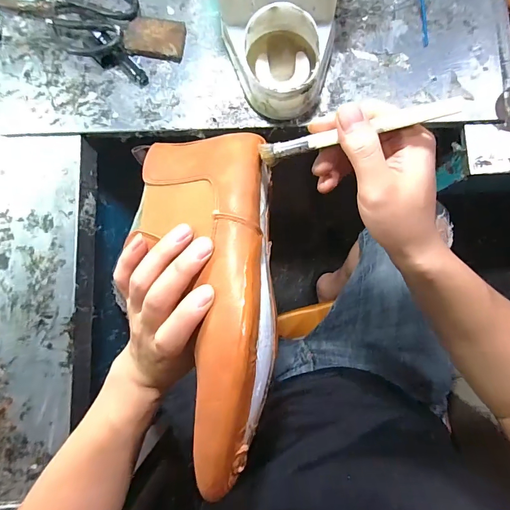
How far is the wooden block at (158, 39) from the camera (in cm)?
43.7
